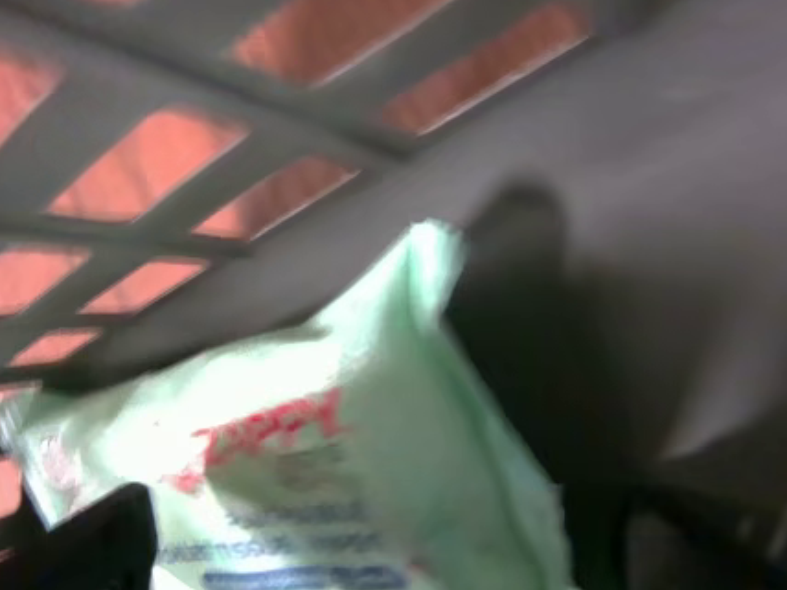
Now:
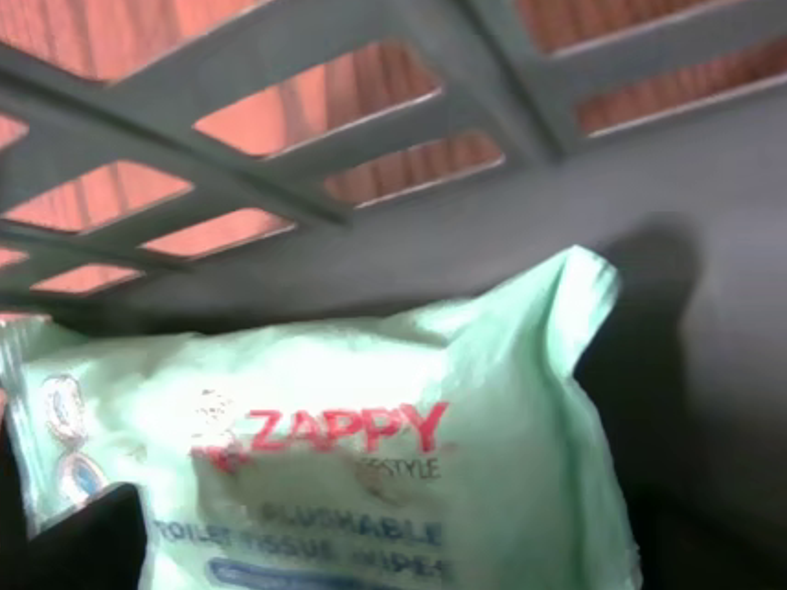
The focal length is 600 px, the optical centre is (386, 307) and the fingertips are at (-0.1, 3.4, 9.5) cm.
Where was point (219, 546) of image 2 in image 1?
[205, 561]
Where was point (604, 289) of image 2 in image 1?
[450, 252]
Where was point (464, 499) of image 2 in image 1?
[374, 472]
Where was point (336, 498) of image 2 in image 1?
[277, 496]
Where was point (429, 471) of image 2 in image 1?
[338, 454]
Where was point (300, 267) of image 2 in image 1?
[227, 299]
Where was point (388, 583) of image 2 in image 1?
[340, 564]
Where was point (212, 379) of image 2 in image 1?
[159, 411]
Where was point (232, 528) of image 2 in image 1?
[209, 542]
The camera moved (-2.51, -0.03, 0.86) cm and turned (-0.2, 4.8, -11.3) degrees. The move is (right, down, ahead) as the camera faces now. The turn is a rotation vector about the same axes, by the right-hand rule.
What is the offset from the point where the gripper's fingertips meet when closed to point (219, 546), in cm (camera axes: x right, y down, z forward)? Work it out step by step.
In image 1: (205, 561)
Lens distortion: small
Without the rotation = (205, 561) rotated by (0.2, -4.8, 11.3) degrees = (101, 520)
Shift in x = 101 − 219 = -118 px
Pixels from centre = 101 − 386 = -285 px
Depth = (focal length × move right − pixels from centre × move ahead) / shift = (600 × (-2.51) − (-285) × 0.86) / (-118) = (-1506 − (-245.1)) / (-118) = -1260.9 / (-118) = 10.7 cm
Right of the camera = (x − centre x) × depth / focal length = (219 − 386) × 10.7 / 600 = -3.0 cm
Down from the camera = (y − centre y) × depth / focal length = (546 − 307) × 10.7 / 600 = 4.3 cm
Offset = (right, down, depth) − fingertips = (-3.0, 4.3, 10.7) − (-0.1, 3.4, 9.5) = (-2.9, 0.9, 1.2) cm
Between the fingers? maybe
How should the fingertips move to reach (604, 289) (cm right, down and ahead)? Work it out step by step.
In image 1: (450, 252)
Lens distortion: small
Without the rotation = (450, 252) rotated by (0.2, -4.8, 11.3) degrees = (409, 259)
Shift in x = 409 − 604 = -195 px
Pixels from centre = 409 − 386 = 23 px
Depth = (focal length × move right − pixels from centre × move ahead) / shift = (600 × (-2.51) − 23 × 0.86) / (-195) = (-1506 − 19.78) / (-195) = -1525.78 / (-195) = 7.8 cm
Right of the camera = (x − centre x) × depth / focal length = (604 − 386) × 7.8 / 600 = 2.8 cm
Down from the camera = (y − centre y) × depth / focal length = (289 − 307) × 7.8 / 600 = -0.2 cm
Offset = (right, down, depth) − fingertips = (2.8, -0.2, 7.8) − (-0.1, 3.4, 9.5) = (2.9, -3.6, -1.7) cm
Between the fingers? no
